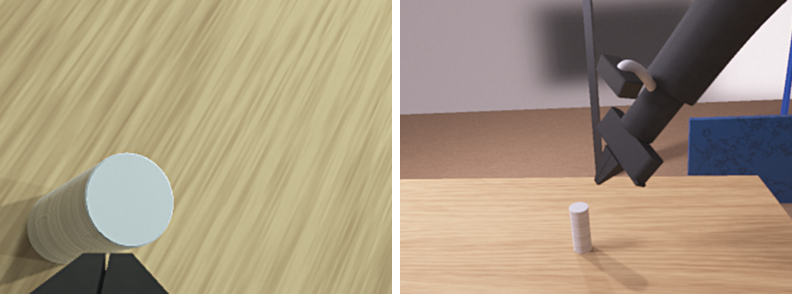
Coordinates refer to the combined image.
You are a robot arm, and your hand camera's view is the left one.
In this image, the depth of the cylinder located at [103, 209] is roughly 22 cm.
The spot at [319, 126] sits 37 cm from the camera.
The direct distance between the spot at [319, 126] and the cylinder located at [103, 209] works out to 19 cm.
Of the spot at [273, 0] and the spot at [140, 193], the one in front from the camera's view is the spot at [140, 193].
In camera coordinates, the spot at [240, 286] has a depth of 33 cm.
